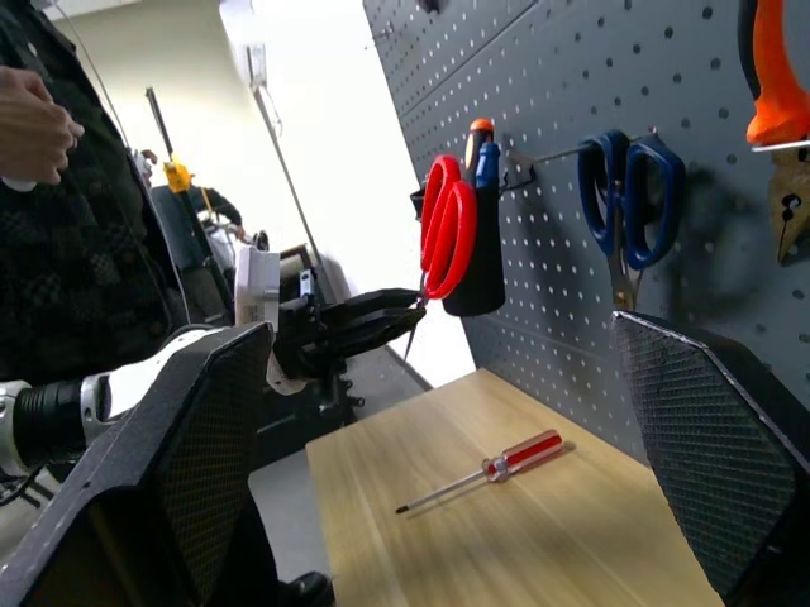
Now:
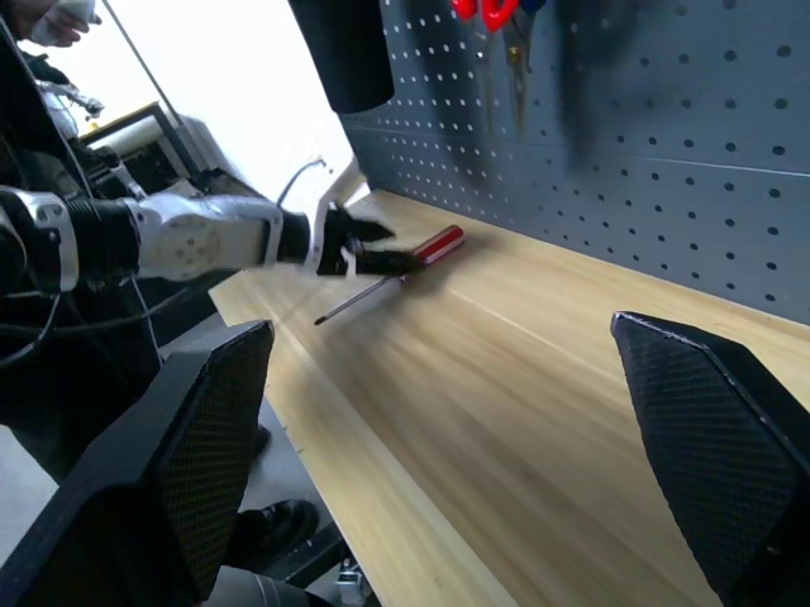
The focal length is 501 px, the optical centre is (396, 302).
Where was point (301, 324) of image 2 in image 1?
[384, 509]
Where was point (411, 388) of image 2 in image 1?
out of view
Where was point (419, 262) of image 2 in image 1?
[512, 464]
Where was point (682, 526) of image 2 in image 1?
on the gripper
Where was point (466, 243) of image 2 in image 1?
[563, 452]
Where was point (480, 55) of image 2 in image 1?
[590, 281]
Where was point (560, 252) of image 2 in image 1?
hidden
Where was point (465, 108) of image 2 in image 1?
[573, 322]
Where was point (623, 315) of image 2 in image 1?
on the gripper
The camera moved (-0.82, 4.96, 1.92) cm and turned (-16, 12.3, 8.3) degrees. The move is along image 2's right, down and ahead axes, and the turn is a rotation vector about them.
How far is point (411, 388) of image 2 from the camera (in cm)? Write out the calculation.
In image 1: out of view, so can't triangulate
Depth by eye ≈ 39.0 cm
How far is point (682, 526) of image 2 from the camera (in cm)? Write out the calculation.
In image 1: it moves with the camera, so can't triangulate
Depth by eye ≈ 7.9 cm
